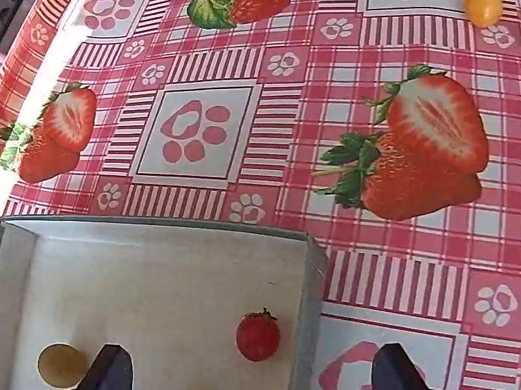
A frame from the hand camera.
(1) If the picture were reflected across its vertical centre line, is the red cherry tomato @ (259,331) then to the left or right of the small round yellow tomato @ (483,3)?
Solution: right
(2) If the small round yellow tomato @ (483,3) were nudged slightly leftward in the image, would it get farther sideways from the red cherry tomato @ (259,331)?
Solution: no
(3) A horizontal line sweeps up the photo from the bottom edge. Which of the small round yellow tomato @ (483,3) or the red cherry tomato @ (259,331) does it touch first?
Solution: the red cherry tomato
